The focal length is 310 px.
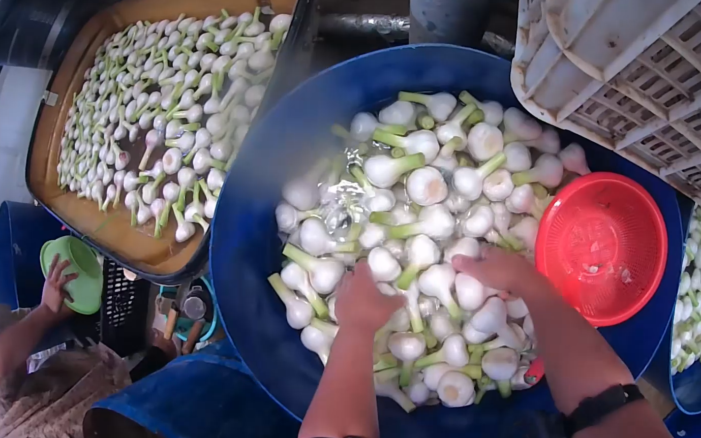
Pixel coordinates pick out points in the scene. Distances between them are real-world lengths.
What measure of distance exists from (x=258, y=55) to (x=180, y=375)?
68.0cm

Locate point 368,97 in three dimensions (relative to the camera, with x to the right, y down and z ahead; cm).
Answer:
(2.5, -19.8, 48.3)

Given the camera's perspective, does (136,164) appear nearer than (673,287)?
No

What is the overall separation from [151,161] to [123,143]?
0.164 m

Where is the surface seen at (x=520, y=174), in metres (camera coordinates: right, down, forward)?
(0.258, -0.073, 0.428)

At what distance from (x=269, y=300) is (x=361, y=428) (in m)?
0.292

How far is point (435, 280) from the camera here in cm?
43.1

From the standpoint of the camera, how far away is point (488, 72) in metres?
0.421

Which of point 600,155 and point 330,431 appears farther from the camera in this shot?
point 600,155

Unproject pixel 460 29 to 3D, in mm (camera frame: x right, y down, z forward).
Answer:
(163, -312, 414)

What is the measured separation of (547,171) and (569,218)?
0.084m

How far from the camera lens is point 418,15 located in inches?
16.86

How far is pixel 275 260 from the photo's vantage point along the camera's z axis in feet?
1.649

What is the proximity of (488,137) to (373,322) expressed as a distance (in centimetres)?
31.6

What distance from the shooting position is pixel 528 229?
0.440 meters

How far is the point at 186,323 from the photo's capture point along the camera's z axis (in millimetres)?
751

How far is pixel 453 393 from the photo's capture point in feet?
1.273

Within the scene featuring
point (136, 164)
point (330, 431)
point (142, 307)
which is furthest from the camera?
point (142, 307)

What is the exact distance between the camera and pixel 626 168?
1.077ft

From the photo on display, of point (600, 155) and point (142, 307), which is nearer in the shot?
point (600, 155)

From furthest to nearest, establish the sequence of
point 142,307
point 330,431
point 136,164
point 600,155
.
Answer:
point 142,307
point 136,164
point 600,155
point 330,431

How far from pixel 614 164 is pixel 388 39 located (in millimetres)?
580

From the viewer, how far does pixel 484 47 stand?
23.89 inches
